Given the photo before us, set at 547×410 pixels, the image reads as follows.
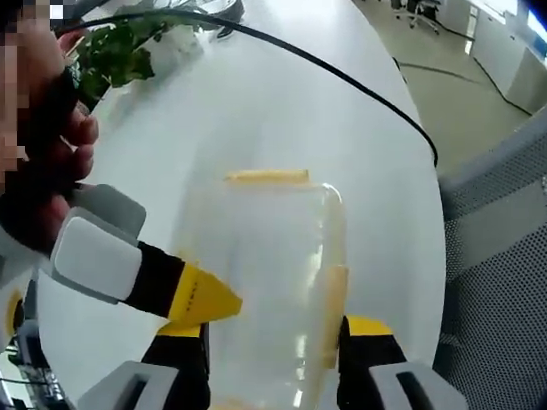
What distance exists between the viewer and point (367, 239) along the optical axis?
17.3 centimetres

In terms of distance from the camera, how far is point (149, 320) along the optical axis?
0.691ft

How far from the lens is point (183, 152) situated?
0.938ft

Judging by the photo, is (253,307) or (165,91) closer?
(253,307)

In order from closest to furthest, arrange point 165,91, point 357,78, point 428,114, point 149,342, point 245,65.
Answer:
point 149,342 < point 357,78 < point 245,65 < point 165,91 < point 428,114

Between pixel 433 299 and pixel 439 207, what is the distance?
0.09 metres

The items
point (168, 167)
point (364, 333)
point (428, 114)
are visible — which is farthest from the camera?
point (428, 114)

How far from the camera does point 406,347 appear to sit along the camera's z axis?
0.13 m

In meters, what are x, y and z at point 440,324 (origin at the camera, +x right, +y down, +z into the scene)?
(0.150, 0.105, 0.122)

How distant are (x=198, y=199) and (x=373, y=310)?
222mm

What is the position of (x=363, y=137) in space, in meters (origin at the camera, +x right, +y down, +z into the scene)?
(0.097, -0.075, 0.208)

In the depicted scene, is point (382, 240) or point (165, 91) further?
point (165, 91)

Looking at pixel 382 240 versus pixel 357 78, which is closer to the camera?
pixel 382 240

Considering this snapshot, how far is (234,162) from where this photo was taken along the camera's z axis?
24.7 centimetres

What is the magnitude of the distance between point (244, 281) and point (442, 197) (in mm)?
227

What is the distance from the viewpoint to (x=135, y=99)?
47.3 cm

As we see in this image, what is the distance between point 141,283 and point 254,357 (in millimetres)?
158

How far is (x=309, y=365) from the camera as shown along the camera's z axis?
14.7cm

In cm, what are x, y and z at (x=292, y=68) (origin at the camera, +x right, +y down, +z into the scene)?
(2.7, -21.8, 28.6)

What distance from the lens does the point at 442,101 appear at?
3.332ft

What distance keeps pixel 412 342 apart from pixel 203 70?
557 millimetres

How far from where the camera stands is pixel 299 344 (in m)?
0.16

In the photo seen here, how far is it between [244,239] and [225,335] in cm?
10.1
